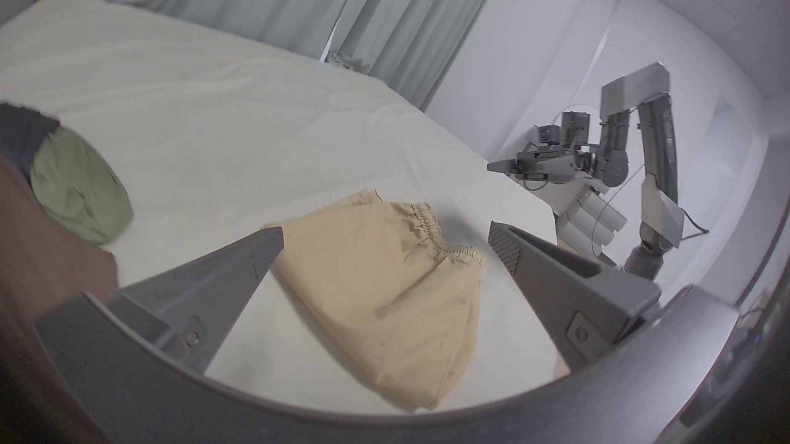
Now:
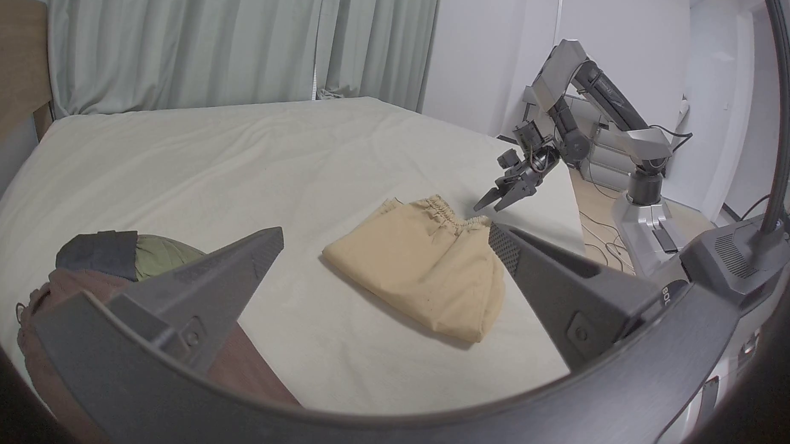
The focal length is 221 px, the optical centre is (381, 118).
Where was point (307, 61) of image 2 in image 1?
[329, 18]
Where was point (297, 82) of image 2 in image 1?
[311, 37]
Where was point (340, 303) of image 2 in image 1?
[260, 307]
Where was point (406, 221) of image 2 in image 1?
[381, 225]
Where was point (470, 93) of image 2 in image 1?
[478, 112]
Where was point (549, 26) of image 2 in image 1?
[576, 77]
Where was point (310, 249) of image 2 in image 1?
[246, 220]
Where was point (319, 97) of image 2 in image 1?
[328, 60]
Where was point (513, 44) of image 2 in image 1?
[536, 80]
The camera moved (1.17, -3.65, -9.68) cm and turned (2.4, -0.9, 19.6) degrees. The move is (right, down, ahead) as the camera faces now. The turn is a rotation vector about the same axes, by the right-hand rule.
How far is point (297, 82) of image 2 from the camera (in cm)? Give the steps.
In image 1: (311, 37)
Lens distortion: small
Without the rotation = (311, 37) rotated by (-2.4, 0.9, -19.6) degrees = (294, 75)
Shift in y = 75 - 82 = -7 px, too small to triangulate
Depth by eye ~ 132.9 cm
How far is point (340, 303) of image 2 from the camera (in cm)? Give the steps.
In image 1: (260, 307)
Lens distortion: too large to triangulate
Depth by eye ~ 24.1 cm
